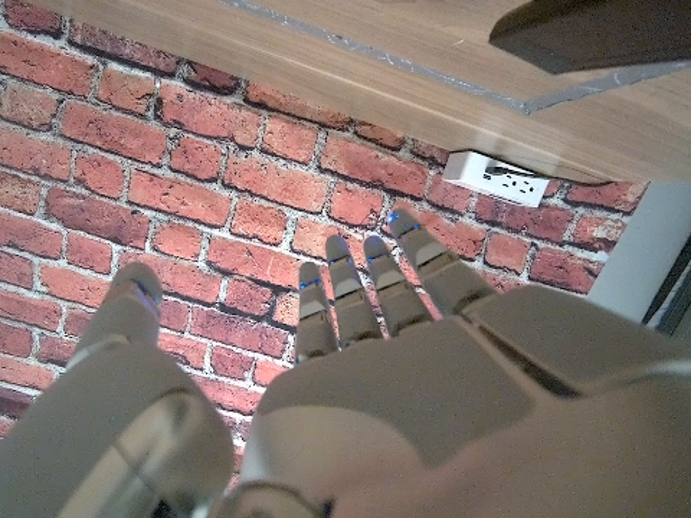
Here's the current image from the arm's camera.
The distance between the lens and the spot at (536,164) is 20.1 in.
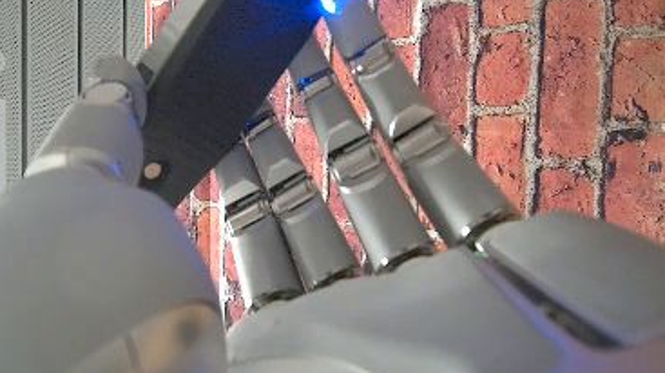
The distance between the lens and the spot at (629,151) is 20.4 in.
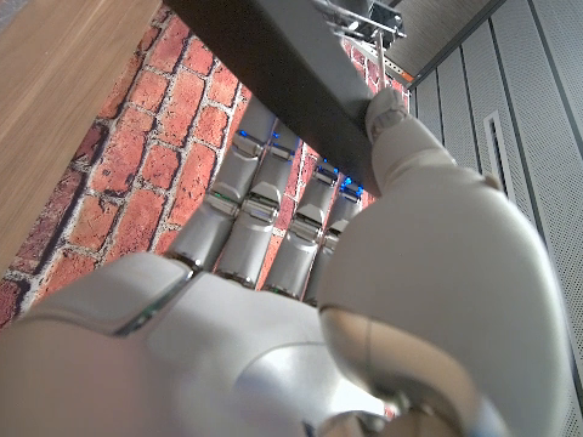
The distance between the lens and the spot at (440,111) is 70.1 in.
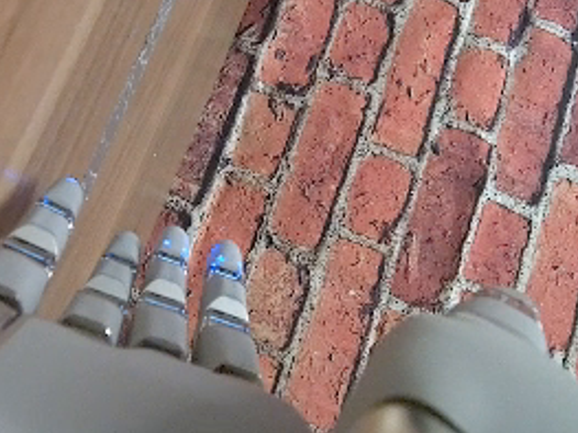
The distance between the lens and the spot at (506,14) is 24.2 in.
